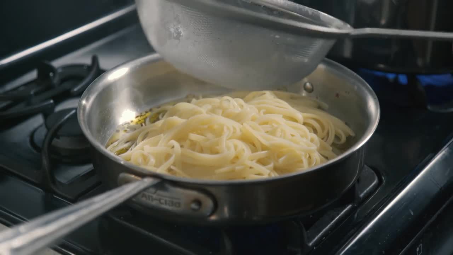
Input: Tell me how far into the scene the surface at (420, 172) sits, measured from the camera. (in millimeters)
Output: 717 millimeters
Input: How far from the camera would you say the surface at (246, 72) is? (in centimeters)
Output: 73.4 centimeters
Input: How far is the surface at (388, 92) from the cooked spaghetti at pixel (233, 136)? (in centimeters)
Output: 23.9 centimeters
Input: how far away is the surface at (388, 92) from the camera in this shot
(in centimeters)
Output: 87.3 centimeters
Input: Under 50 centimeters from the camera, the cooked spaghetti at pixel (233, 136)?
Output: no
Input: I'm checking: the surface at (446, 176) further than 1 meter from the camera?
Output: no
